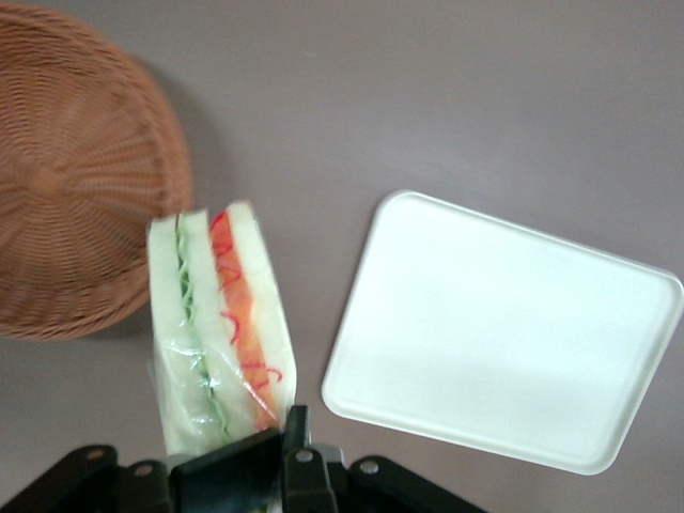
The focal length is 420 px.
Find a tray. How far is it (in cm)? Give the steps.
Position in the image: (502, 331)
Edges: (471, 447), (538, 232)
Apparent size = √((538 − 471)² + (447 − 232)²) = 225 px
Physical size ≈ 26.7 cm
Distance from the camera = focal length × physical size / apparent size = 420 × 26.7 / 225 = 49.8 cm
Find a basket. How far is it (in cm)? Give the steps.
Position in the image: (64, 172)
Edges: (96, 33), (96, 330)
Apparent size = 330 − 33 = 297 px
Physical size ≈ 26.4 cm
Distance from the camera = focal length × physical size / apparent size = 420 × 26.4 / 297 = 37.3 cm
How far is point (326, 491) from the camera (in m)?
0.092
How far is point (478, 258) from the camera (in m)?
0.457
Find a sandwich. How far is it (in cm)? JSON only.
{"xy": [220, 321], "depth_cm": 14.8}
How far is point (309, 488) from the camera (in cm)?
9.3
